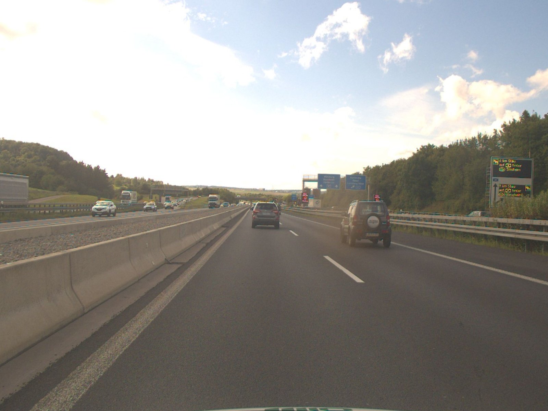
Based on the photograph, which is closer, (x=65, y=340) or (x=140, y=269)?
(x=65, y=340)

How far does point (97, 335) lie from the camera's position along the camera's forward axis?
6645 millimetres

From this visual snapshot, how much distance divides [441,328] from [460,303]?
79.5 inches

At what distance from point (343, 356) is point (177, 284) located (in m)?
5.65

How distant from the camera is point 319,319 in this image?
747 centimetres

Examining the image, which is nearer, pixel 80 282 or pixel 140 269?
pixel 80 282

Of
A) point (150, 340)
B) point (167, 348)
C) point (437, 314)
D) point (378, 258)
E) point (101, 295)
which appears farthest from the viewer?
point (378, 258)

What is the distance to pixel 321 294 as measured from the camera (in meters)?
9.68

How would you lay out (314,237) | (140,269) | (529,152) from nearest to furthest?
(140,269), (314,237), (529,152)

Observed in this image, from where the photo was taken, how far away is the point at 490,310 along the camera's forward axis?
8.33 m

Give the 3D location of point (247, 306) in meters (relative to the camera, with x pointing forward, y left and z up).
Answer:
(8.44, 0.41, -1.47)

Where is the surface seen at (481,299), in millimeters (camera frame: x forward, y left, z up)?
(9288, -3491, -1506)

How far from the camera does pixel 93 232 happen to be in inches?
607

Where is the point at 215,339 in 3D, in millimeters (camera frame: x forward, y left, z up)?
(6412, 675, -1483)

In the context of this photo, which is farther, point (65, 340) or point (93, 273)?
point (93, 273)

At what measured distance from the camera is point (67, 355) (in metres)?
5.83

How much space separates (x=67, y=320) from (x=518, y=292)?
770cm

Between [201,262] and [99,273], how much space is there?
5.95 m

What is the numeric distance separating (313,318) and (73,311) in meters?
3.21

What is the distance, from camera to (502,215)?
949 inches

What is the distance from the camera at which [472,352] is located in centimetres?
588

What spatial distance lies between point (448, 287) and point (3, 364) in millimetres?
8040

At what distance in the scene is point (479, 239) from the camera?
26621 millimetres
